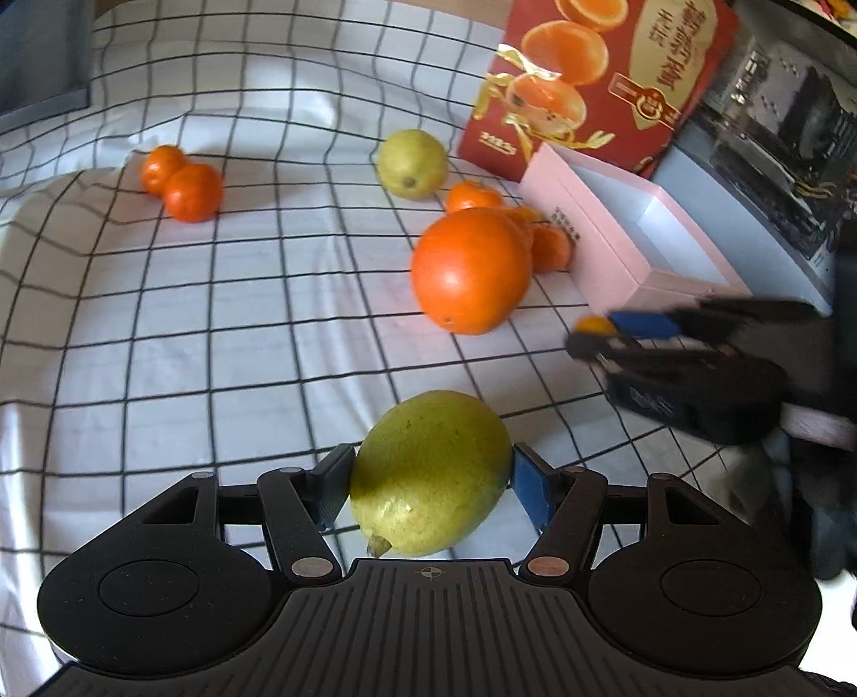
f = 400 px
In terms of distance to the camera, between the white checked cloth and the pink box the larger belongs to the pink box.
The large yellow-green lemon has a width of 5.7 centimeters.
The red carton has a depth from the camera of 31.3 centimeters.
